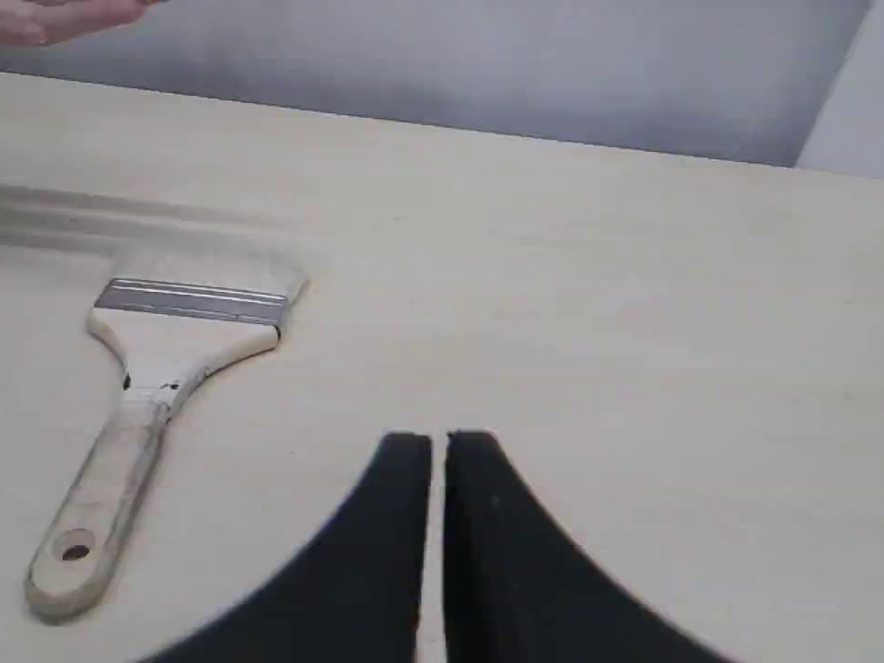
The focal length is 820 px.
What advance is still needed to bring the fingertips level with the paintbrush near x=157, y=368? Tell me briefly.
Roughly 24.6 cm.
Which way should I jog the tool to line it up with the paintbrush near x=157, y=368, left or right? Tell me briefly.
It's left for the paintbrush near x=157, y=368.
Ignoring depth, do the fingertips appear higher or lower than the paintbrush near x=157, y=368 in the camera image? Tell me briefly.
In the camera image, the fingertips appear lower than the paintbrush near x=157, y=368.
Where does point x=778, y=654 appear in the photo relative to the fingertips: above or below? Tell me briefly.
Point x=778, y=654 appears below the fingertips in the photo.
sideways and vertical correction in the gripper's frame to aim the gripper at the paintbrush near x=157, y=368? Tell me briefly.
Shift 12.9 cm to the left and 9.8 cm down.
